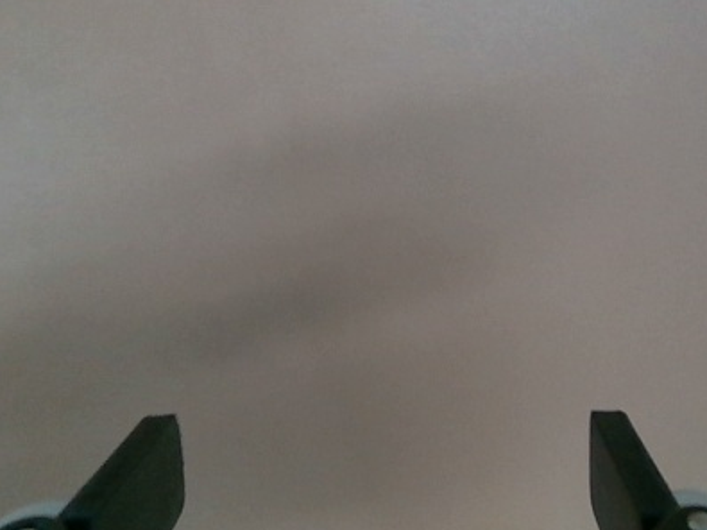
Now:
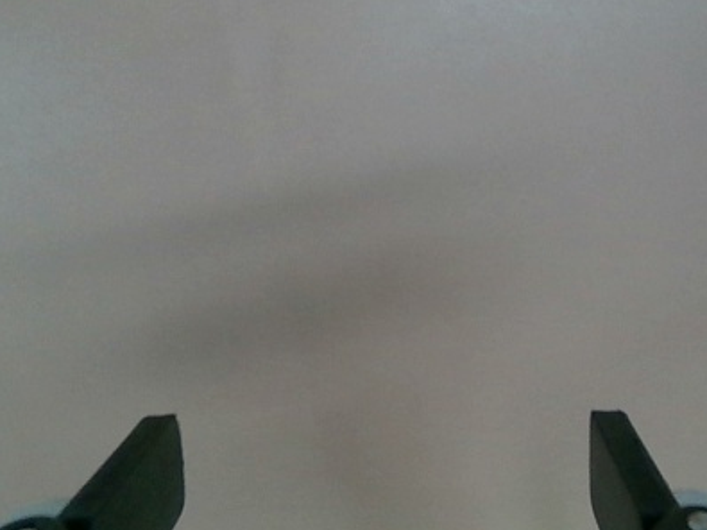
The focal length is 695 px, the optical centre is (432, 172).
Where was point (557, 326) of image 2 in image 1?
[635, 400]
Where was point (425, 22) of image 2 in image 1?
[457, 81]
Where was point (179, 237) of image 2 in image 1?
[208, 341]
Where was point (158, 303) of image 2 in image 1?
[192, 413]
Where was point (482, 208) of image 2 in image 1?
[540, 280]
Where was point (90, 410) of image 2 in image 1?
out of view
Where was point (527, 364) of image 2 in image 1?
hidden
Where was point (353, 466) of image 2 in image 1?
out of view
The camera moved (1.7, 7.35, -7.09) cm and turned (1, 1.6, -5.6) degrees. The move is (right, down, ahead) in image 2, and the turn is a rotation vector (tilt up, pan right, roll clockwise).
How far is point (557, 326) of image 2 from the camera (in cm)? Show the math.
Same point in image 1: (635, 400)
Lens distortion: small
With the camera's turn undone = (635, 400) rotated by (-1, -1.6, 5.6) degrees = (592, 430)
Disparity in y = 430 - 326 = 104 px
Pixels from centre = 430 - 172 = 258 px
Depth = (focal length * move down - pixels from centre * move ahead) / disparity = (695 * 7.35 - 258 * (-7.09)) / 104 = (5108.25 - (-1829.22)) / 104 = 6937.47 / 104 = 66.7 cm
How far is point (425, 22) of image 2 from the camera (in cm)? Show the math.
Same point in image 1: (457, 81)
Lens distortion: small
With the camera's turn undone = (457, 81) rotated by (-1, -1.6, 5.6) degrees = (446, 95)
Disparity in y = 95 - 22 = 73 px
Pixels from centre = 95 - 172 = -77 px
Depth = (focal length * move down - pixels from centre * move ahead) / disparity = (695 * 7.35 - (-77) * (-7.09)) / 73 = (5108.25 - 545.93) / 73 = 4562.32 / 73 = 62.5 cm
